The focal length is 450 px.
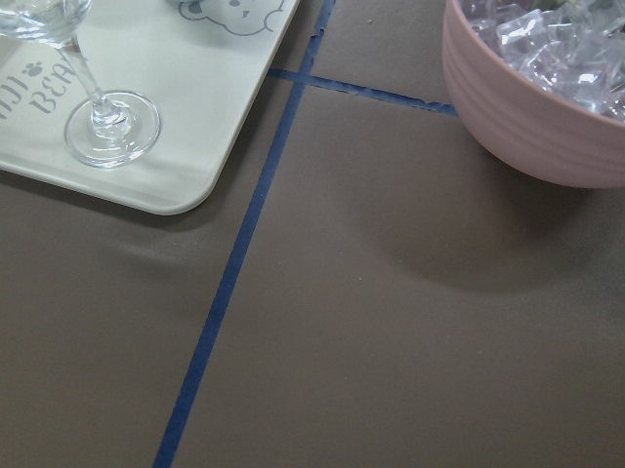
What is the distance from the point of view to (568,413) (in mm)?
267

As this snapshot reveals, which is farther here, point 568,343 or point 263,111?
point 263,111

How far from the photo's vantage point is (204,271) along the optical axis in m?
0.30

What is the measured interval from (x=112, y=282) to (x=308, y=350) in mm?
134

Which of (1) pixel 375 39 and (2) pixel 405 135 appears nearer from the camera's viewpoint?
(2) pixel 405 135

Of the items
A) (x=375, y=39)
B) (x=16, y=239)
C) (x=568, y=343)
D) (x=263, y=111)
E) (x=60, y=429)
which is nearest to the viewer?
(x=60, y=429)

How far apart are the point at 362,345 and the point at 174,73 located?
0.26 meters

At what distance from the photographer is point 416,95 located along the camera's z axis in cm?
36.3

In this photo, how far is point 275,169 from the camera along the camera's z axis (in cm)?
33.3

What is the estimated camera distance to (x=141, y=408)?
0.868 ft

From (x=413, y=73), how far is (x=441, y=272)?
0.17 m

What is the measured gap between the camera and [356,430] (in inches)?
10.30

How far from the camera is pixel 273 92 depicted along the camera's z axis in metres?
0.36

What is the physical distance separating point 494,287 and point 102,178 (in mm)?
281

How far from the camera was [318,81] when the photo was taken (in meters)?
0.37

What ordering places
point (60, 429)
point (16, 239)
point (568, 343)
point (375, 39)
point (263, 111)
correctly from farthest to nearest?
point (375, 39) > point (263, 111) > point (16, 239) > point (568, 343) > point (60, 429)

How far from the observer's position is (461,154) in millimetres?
340

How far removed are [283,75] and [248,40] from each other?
0.05 m

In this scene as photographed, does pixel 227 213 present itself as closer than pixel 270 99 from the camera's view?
Yes

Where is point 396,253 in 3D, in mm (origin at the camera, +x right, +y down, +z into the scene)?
(57, 11, 307)

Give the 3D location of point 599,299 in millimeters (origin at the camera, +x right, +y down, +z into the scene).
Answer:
(187, 41, 296)

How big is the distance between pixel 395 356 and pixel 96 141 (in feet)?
0.86

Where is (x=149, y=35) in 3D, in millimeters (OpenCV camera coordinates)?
(-138, -170, 383)
